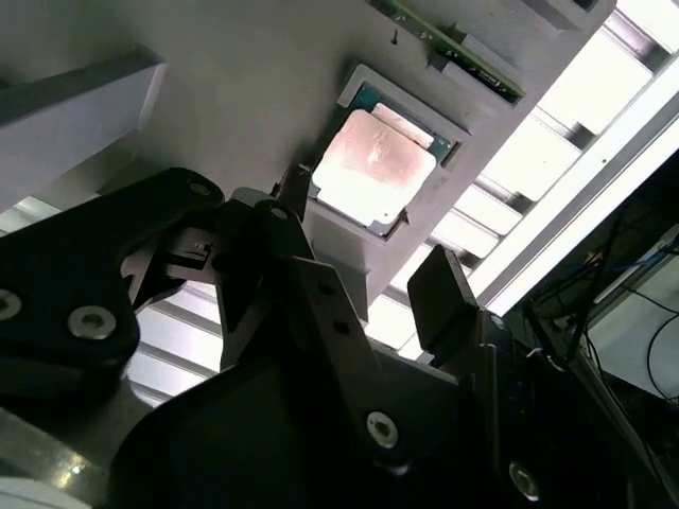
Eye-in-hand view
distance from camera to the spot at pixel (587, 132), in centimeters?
19.2
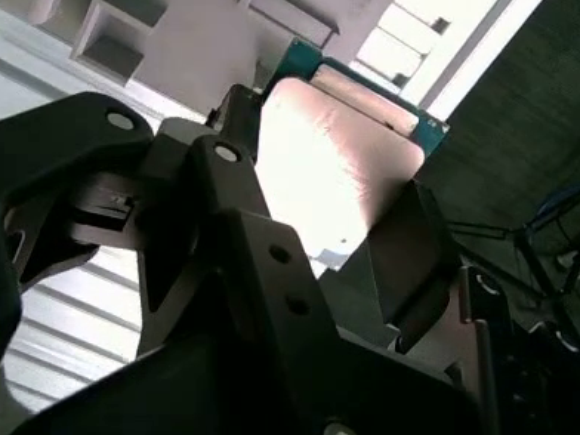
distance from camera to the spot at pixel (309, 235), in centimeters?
16.1
